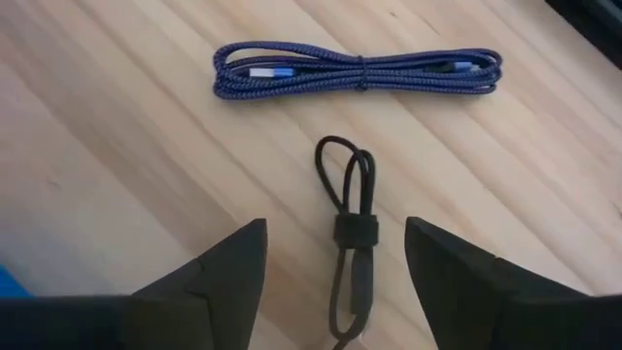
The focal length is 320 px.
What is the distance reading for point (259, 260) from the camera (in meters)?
0.093

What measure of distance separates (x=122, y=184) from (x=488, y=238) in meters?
0.206

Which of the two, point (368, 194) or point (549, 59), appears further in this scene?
point (549, 59)

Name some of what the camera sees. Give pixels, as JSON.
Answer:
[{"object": "small black bundled cable", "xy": [350, 233]}, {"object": "coiled blue braided cable", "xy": [360, 72]}]

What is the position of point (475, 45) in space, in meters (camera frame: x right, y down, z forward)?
(0.109, -0.086, 0.204)

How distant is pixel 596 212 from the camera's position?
7.64 inches

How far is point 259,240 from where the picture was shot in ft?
0.300

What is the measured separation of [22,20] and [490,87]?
0.269m

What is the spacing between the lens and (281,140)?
17.8 centimetres

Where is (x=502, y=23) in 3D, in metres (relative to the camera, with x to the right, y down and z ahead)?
(0.130, -0.102, 0.209)

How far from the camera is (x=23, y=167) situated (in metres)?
0.160

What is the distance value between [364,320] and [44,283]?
0.159m

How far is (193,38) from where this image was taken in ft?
0.598

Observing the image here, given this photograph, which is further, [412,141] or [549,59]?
[549,59]

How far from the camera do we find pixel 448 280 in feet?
0.259

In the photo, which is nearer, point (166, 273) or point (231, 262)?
point (231, 262)

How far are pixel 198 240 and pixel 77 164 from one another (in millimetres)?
75

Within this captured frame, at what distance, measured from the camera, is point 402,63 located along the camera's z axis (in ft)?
0.608
